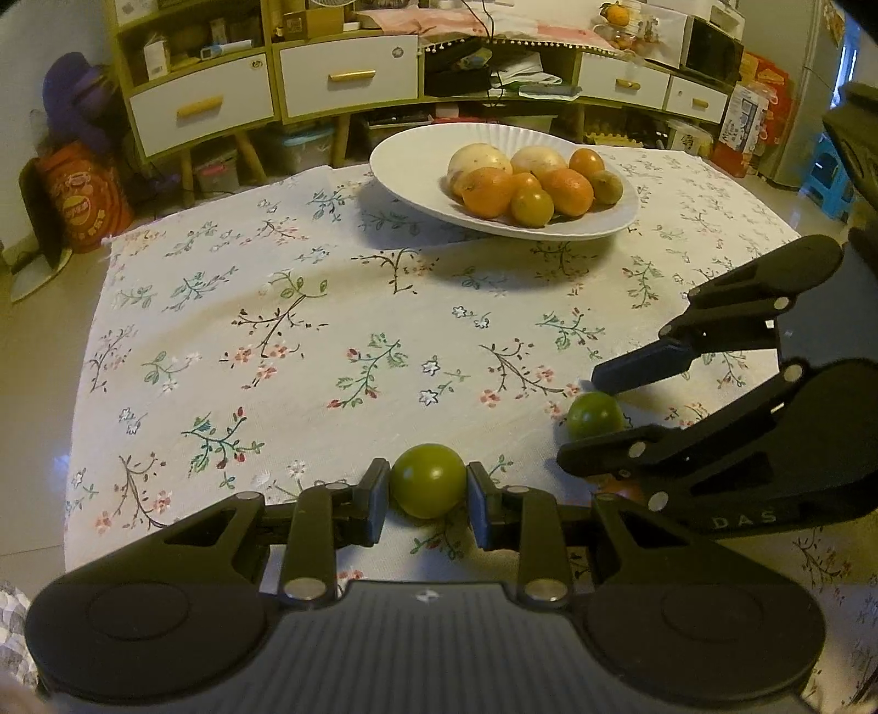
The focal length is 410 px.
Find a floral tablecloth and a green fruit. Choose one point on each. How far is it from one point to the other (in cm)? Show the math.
Floral tablecloth: at (275, 330), depth: about 22.1 cm
Green fruit: at (427, 481), depth: about 14.1 cm
Difference across the image: about 10.7 cm
Depth difference = 22.1 - 14.1 = 8.0 cm
Total distance = sqrt(difference across the image^2 + depth difference^2) = sqrt(10.7^2 + 8.0^2) = 13.4 cm
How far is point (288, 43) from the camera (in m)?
0.705
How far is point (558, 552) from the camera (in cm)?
7.1
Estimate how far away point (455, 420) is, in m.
0.190
